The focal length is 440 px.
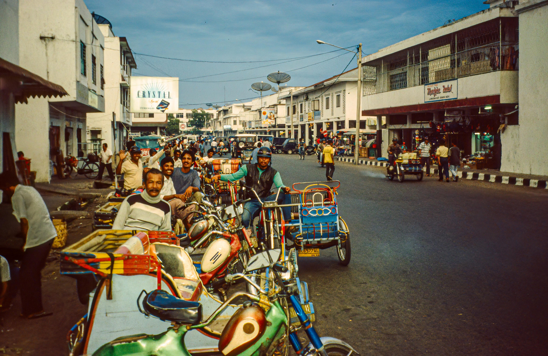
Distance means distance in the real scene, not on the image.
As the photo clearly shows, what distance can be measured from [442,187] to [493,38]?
9.72 m

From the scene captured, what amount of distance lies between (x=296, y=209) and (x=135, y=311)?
4.25 m

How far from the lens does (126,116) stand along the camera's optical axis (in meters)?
42.8

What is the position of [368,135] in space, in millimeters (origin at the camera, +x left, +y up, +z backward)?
(-8867, 3967, -41500)

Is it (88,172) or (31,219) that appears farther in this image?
(88,172)

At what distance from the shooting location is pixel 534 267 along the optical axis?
5871mm

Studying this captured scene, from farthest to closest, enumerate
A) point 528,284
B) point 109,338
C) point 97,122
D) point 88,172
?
point 97,122 → point 88,172 → point 528,284 → point 109,338

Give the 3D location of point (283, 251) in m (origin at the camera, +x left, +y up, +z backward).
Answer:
(-0.09, -0.69, -4.12)

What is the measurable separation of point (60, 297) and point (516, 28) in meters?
21.5

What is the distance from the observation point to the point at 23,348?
3.83 metres

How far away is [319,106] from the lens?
1992 inches

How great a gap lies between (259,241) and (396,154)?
14.9 meters

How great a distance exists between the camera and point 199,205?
5492mm

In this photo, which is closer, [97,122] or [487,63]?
[487,63]

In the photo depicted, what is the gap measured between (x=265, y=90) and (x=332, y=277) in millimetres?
67055

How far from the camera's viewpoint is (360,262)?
628cm

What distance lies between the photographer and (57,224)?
7.54 metres

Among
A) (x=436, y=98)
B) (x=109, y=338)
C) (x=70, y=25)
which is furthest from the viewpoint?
(x=436, y=98)

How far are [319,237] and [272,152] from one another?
41888 millimetres

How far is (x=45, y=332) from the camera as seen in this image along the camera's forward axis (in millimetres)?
4164

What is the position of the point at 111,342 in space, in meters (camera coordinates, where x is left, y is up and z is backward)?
(0.90, -0.92, -2.45)

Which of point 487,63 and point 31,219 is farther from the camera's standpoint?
point 487,63

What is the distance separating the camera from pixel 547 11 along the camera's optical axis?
56.3 feet
